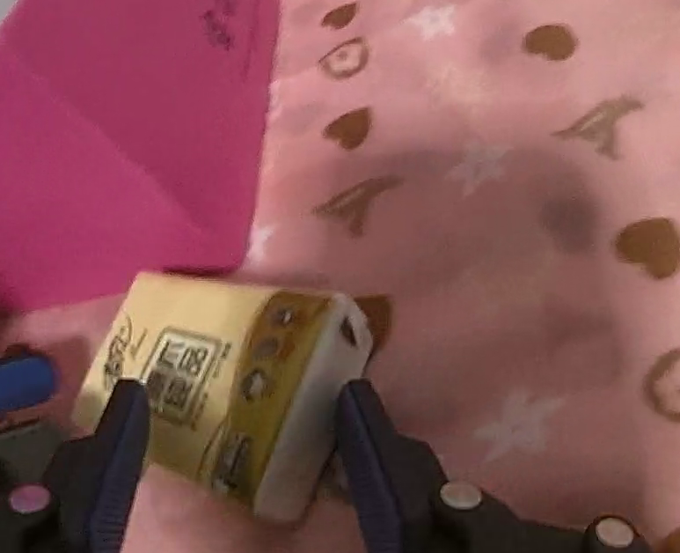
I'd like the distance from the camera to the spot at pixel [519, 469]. The camera is separated from the spot at pixel [519, 469] by 11.0cm.
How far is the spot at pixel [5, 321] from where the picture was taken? The range from the camera to the spot at pixel [5, 321] is 23.1cm.
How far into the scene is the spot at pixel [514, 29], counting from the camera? The spot at pixel [514, 29] has a depth from the camera of 17.7cm.
